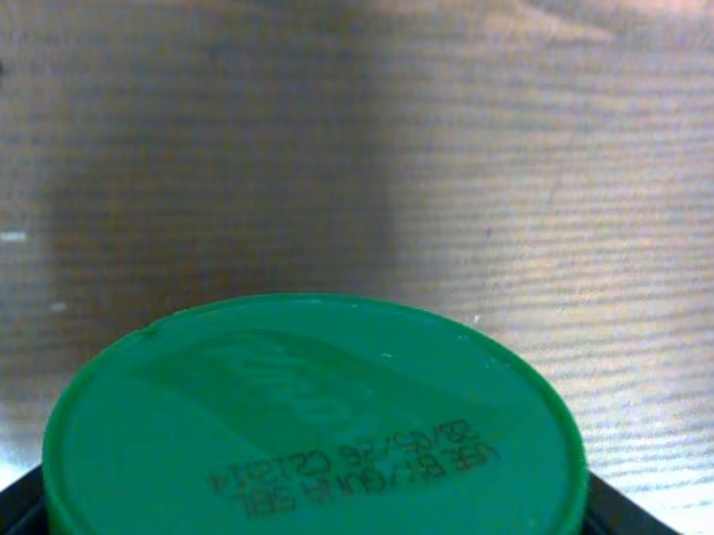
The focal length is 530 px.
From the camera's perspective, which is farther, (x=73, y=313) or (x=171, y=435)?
(x=73, y=313)

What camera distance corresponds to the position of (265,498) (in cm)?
5.8

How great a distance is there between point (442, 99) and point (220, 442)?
110 mm

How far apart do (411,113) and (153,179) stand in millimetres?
68

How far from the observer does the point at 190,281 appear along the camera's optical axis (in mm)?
120

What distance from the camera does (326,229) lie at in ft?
0.43

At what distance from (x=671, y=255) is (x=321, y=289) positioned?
0.11m

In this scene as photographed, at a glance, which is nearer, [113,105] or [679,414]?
[113,105]

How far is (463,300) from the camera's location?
0.484 feet

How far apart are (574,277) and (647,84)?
2.46 inches

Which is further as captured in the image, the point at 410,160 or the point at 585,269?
the point at 585,269

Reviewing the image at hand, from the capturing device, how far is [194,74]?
0.12 meters

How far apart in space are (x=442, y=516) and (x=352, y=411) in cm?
1.7

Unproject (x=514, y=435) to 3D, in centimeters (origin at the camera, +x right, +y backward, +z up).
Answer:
(2.0, -6.9, -2.2)

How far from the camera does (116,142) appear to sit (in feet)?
0.37

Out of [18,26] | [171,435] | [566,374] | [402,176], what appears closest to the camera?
[171,435]

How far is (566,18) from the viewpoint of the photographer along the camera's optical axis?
0.15 m

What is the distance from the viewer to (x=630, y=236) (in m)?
0.17

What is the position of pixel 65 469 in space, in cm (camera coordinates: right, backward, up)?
(-3.5, -5.9, -2.4)

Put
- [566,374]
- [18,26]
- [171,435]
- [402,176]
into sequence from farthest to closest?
1. [566,374]
2. [402,176]
3. [18,26]
4. [171,435]

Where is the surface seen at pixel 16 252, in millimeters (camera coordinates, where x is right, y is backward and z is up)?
(-74, -106, 3)

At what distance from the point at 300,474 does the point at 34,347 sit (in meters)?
0.08

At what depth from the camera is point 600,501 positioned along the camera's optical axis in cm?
7.0
